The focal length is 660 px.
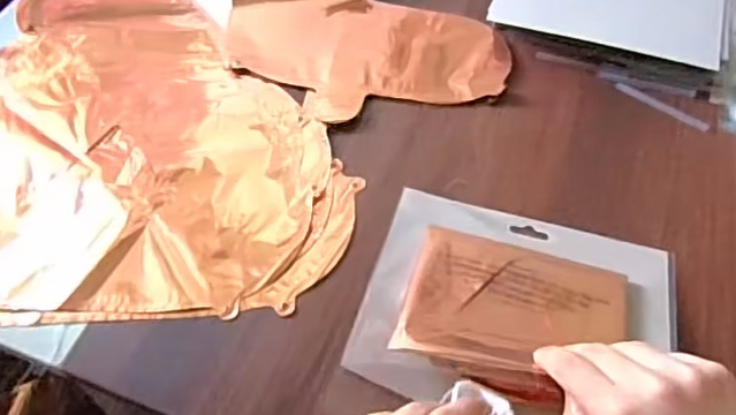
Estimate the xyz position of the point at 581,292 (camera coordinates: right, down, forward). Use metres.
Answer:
(0.141, 0.055, 0.446)

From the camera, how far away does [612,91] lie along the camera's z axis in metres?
0.572

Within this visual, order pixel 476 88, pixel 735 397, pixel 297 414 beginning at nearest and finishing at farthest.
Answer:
pixel 735 397
pixel 297 414
pixel 476 88

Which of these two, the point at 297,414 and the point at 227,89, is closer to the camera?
the point at 297,414

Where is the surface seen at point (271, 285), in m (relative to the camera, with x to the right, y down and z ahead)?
(-0.068, 0.054, 0.468)

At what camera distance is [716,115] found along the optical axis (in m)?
0.556

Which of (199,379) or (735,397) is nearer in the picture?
(735,397)

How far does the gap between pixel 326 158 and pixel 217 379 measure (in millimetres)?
192

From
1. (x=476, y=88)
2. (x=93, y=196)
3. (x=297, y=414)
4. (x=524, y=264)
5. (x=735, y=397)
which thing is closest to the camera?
(x=735, y=397)

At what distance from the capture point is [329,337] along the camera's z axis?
0.448 metres

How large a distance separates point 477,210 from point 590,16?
23.1 centimetres

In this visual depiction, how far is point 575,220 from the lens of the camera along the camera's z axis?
503 millimetres

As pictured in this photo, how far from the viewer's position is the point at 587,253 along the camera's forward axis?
0.480 m

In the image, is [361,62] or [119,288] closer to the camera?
[119,288]

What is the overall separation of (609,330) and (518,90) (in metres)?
0.233

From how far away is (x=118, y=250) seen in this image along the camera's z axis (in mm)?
489

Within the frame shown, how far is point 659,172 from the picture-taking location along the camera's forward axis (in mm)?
525

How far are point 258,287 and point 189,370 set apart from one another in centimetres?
7.2

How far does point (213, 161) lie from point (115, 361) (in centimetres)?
17.2

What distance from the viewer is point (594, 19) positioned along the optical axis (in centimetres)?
59.3

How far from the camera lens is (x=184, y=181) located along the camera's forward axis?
0.522 metres

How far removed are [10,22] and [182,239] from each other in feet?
1.082

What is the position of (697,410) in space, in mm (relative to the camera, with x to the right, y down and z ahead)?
(154, 95, 320)
